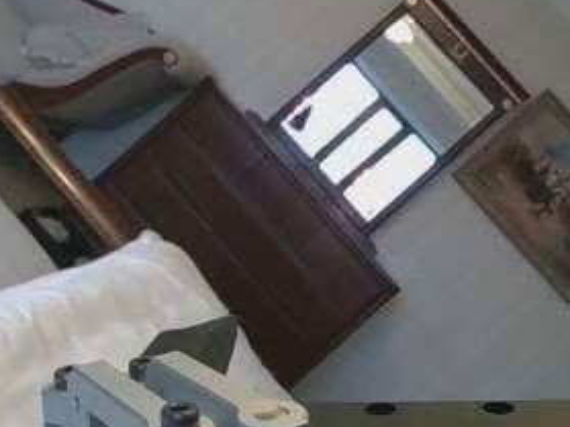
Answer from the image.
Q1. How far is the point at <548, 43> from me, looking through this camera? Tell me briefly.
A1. 3.60 meters or so.

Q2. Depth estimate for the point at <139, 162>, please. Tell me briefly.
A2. The point at <139, 162> sits about 3.30 meters away.

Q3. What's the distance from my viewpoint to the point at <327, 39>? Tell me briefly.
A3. 3.69 meters from the camera.

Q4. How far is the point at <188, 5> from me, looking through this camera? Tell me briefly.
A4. That's 3.75 meters.

